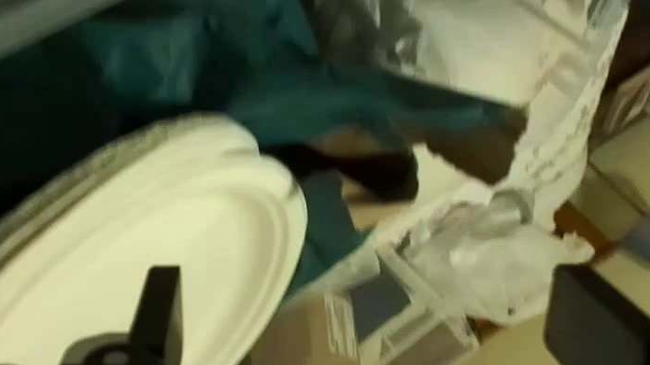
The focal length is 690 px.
The point at (x=134, y=356) or the point at (x=9, y=173), farther from camera? -> The point at (x=9, y=173)
Compute the depth of the point at (x=157, y=314) in camera coordinates. (Unit: mm) -> 128 mm
How far from the camera would you say the point at (x=245, y=63) is in mm? -> 312 mm
how about the point at (x=24, y=54), is it farther than 130 mm from the camera -> Yes
Say how far the point at (x=245, y=63) is from the point at (x=598, y=345). (Unit: mm) -> 209 mm
